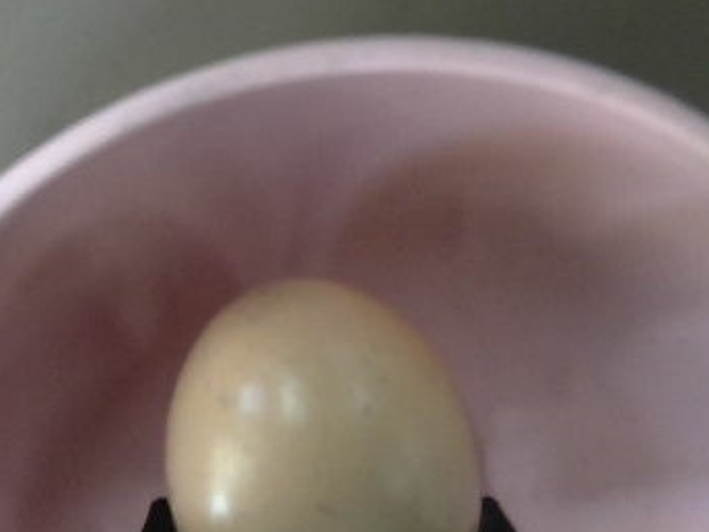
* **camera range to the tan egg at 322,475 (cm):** 12.4
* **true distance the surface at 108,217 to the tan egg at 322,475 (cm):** 4.4
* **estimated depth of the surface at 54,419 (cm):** 13.7
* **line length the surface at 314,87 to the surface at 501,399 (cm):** 6.8
